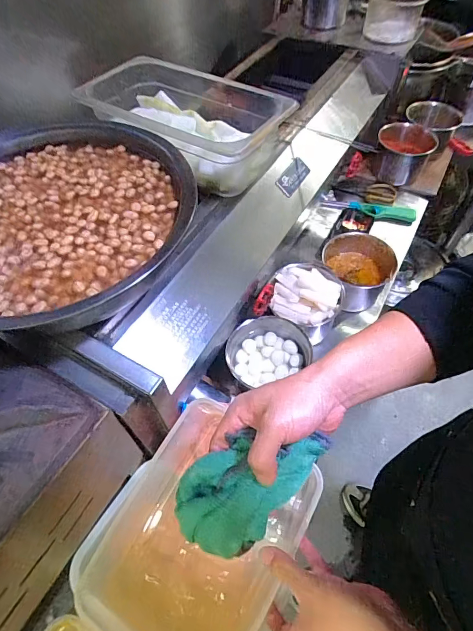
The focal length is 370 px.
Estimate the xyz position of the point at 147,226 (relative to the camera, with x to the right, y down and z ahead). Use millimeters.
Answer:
(-103, -104, 433)

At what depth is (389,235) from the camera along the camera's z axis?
0.936 metres

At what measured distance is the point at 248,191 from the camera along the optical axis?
23.45 inches

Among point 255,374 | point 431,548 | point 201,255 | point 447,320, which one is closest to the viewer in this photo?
point 447,320

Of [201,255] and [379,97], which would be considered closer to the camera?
[201,255]

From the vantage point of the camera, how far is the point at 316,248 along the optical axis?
33.83 inches

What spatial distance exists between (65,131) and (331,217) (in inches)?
24.32

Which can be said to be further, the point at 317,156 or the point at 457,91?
the point at 457,91

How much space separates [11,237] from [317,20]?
1.243 m

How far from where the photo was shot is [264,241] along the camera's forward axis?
64.9 cm

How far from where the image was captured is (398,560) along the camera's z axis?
0.435m

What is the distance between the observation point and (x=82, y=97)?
1.842ft

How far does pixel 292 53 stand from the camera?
96.2 cm

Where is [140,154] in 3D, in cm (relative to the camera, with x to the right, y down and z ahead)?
(-13.2, -22.2, 51.2)

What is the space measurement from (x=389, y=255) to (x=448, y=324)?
39.9 cm

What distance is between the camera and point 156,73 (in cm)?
62.4

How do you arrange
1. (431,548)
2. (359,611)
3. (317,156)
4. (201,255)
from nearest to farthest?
(359,611)
(431,548)
(201,255)
(317,156)

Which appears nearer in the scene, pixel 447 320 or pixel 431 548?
pixel 447 320

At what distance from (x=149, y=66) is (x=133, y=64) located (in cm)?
2.8

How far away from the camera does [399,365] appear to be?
1.178 ft

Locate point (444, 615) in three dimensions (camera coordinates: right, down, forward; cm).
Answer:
(20.4, 29.5, 36.8)

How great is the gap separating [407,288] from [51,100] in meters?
1.201

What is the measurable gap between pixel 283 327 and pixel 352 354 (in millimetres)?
298
